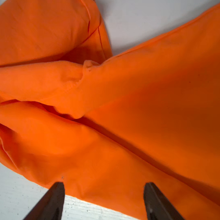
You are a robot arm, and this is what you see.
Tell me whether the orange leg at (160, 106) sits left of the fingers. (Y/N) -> N
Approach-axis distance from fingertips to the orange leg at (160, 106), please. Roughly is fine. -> 10 centimetres
